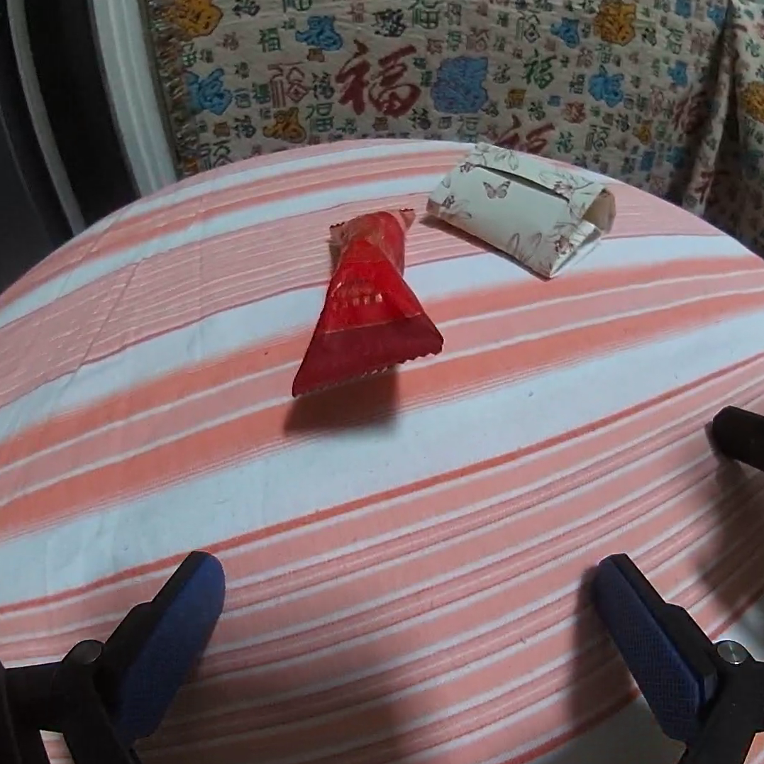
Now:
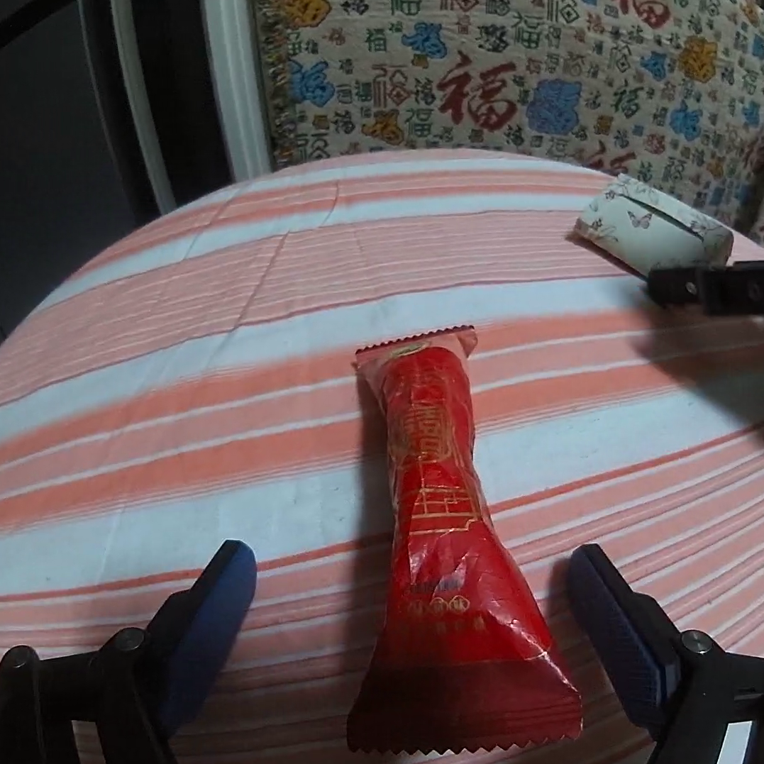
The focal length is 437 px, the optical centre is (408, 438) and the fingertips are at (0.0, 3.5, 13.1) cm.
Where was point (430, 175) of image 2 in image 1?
[293, 175]
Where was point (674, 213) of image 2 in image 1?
[535, 176]
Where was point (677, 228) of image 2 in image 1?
[539, 193]
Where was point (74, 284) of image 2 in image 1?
out of view
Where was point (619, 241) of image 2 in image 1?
[472, 216]
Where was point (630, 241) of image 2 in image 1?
[485, 214]
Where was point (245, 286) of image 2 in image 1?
[96, 322]
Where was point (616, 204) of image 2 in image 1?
[471, 176]
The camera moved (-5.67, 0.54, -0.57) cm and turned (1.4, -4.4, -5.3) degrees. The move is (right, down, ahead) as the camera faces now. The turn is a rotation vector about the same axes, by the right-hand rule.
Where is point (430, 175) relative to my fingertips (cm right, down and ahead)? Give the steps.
Same point in image 1: (293, 175)
Lens distortion: too large to triangulate
Depth by eye ≈ 26.7 cm
Right of the camera ≈ 1.6 cm
Down from the camera ≈ -18.5 cm
Offset = (right, down, depth) − fingertips = (1.6, -18.5, 26.7) − (0.0, 3.5, 13.1) = (1.6, -22.0, 13.6) cm
Between the fingers? no
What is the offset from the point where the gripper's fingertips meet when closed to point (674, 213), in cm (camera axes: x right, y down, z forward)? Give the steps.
Same point in image 1: (535, 176)
Lens distortion: too large to triangulate
Depth by eye ≈ 17.9 cm
Right of the camera ≈ 14.3 cm
Down from the camera ≈ -12.1 cm
Offset = (right, down, depth) − fingertips = (14.3, -12.1, 17.9) − (0.0, 3.5, 13.1) = (14.3, -15.6, 4.8) cm
Between the fingers? no
